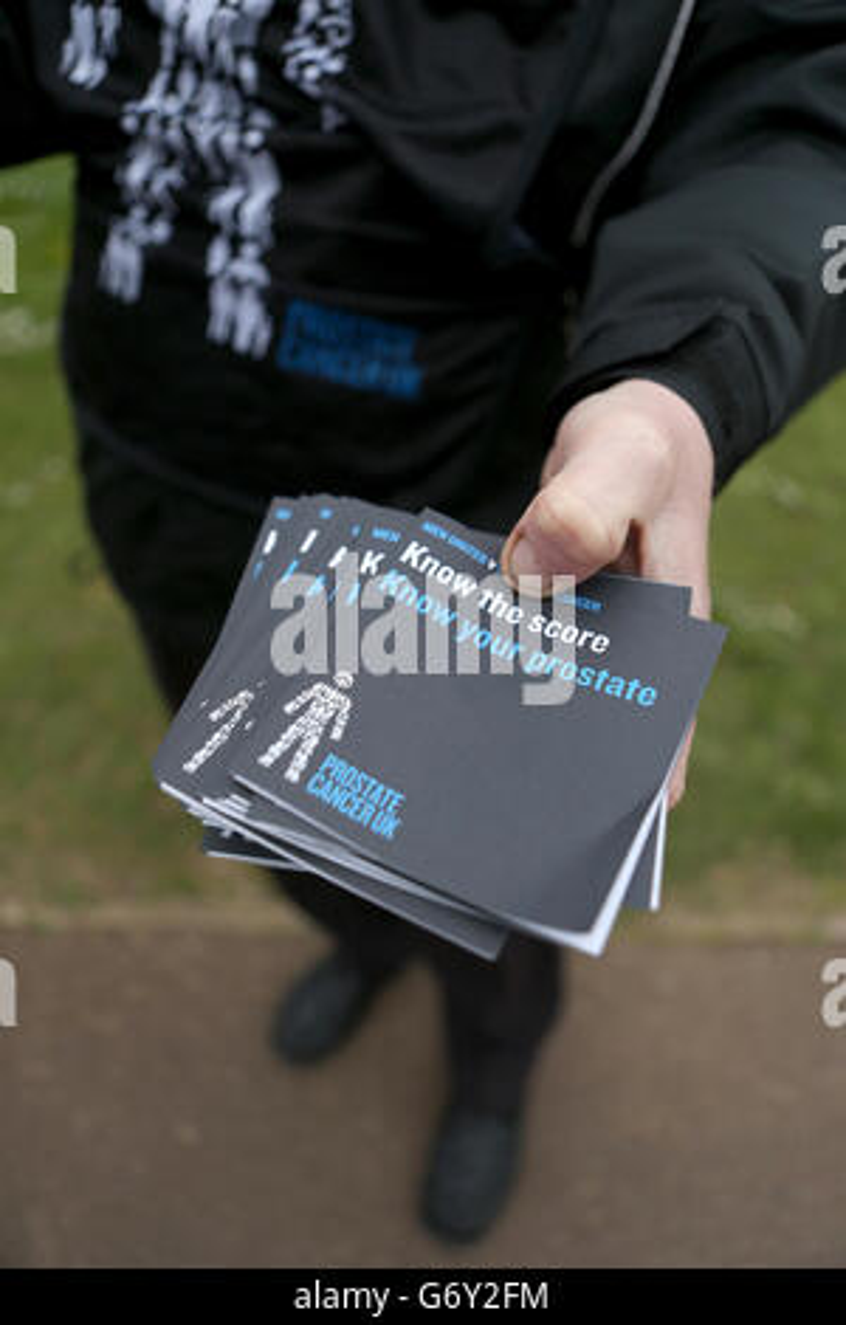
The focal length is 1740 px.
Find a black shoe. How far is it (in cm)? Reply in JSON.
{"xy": [469, 1171], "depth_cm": 235.1}
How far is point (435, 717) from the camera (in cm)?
138.1
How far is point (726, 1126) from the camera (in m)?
2.43
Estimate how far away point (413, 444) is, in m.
1.77
